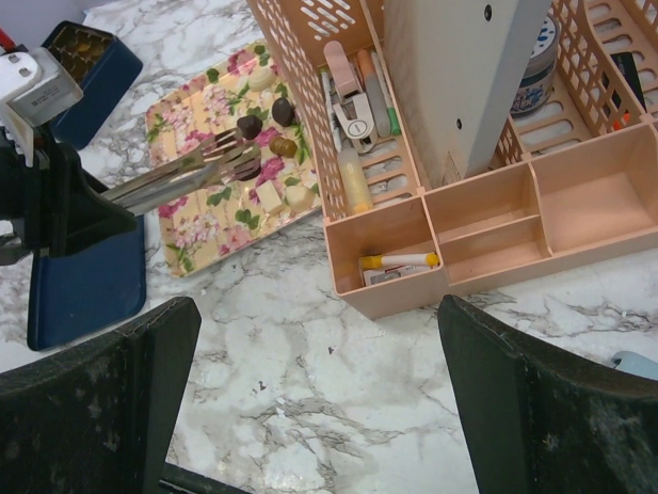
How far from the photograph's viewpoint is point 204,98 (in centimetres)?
59.4

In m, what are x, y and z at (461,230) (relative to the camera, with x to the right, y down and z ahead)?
(0.119, -0.014, 0.376)

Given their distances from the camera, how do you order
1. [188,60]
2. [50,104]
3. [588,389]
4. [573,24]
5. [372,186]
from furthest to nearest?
[188,60]
[372,186]
[573,24]
[50,104]
[588,389]

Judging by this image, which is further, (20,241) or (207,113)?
(207,113)

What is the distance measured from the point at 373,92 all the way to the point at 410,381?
0.304 meters

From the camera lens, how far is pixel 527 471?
0.081m

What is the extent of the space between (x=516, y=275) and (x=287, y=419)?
0.241m

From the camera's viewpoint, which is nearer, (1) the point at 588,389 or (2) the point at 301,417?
(1) the point at 588,389

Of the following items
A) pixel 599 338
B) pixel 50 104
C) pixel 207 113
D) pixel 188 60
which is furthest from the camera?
pixel 188 60

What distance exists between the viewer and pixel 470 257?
0.364 m

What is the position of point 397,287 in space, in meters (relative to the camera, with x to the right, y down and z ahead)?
(0.052, 0.031, 0.320)

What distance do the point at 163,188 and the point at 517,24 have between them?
343mm

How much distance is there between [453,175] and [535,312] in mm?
133

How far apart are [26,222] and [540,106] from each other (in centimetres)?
46.3

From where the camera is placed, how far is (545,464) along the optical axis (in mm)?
74

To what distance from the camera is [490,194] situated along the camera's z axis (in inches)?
13.24

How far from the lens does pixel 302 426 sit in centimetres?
38.1

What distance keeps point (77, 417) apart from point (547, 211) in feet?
1.188

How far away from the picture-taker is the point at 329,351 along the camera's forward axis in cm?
39.7

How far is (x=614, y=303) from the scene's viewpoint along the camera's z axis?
1.068 ft

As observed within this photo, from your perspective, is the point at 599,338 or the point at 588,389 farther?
the point at 599,338

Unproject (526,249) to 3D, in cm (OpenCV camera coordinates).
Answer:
(16.8, 0.2, 35.3)

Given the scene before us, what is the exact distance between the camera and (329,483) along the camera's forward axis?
1.164ft
